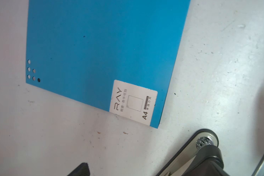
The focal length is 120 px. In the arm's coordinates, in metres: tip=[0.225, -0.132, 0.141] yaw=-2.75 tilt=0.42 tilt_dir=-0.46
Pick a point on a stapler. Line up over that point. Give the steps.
Stapler: pixel (182, 169)
Where the gripper would land: (164, 120)
Error right in the image ≈ 0.035 m
Error up in the image ≈ -0.062 m
Image right, in the arm's axes = (cos(yaw), sin(yaw)) = (cos(-2.75), sin(-2.75)) = (-0.924, -0.382)
Image up, in the arm's axes = (-sin(yaw), cos(yaw)) = (0.382, -0.924)
Move = error right * image right + error up * image up = 0.035 * (-0.924, -0.382) + (-0.062) * (0.382, -0.924) = (-0.056, 0.044) m
New position = tip + move = (0.225, -0.132) + (-0.056, 0.044) = (0.169, -0.088) m
Distance to move = sqrt((-0.056)^2 + 0.044^2) = 0.071 m
Already lined up (within 0.02 m)? 0.071 >= 0.02, so no
